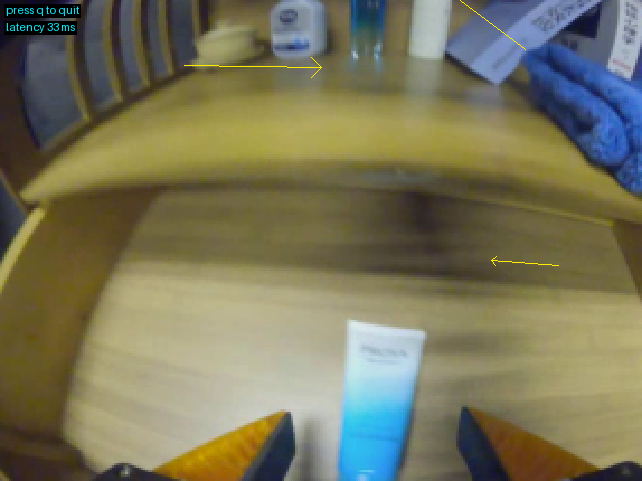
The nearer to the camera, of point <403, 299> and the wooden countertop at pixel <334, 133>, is the wooden countertop at pixel <334, 133>.
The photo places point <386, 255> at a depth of 9.5 in.
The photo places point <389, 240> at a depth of 9.9 in.
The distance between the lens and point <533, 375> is 6.3 in.
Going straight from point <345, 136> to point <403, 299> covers 5.1 in.
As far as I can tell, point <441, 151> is 5.6 in from the camera.
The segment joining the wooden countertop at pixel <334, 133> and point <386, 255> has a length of 4.8 in.
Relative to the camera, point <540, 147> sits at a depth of 5.9 in.
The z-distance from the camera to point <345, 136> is 6.1 in.
